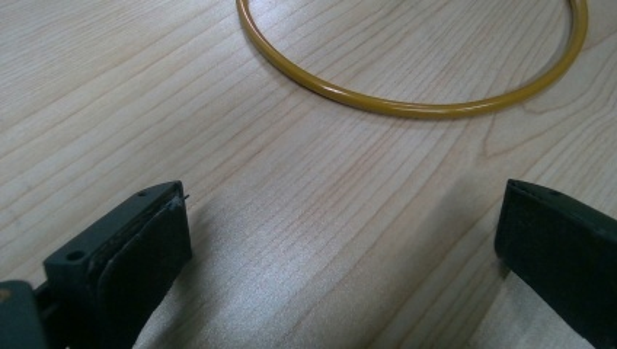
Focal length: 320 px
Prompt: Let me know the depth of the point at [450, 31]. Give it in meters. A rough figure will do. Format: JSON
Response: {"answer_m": 0.14}

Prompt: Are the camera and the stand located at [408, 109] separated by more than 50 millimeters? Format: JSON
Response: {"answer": true}

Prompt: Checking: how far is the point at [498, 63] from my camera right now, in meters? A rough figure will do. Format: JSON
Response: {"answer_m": 0.13}

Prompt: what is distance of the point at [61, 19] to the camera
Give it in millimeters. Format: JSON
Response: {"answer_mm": 140}

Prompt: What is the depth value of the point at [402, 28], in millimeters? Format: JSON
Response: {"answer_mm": 137}

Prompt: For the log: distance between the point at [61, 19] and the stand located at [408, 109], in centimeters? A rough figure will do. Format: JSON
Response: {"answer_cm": 16}

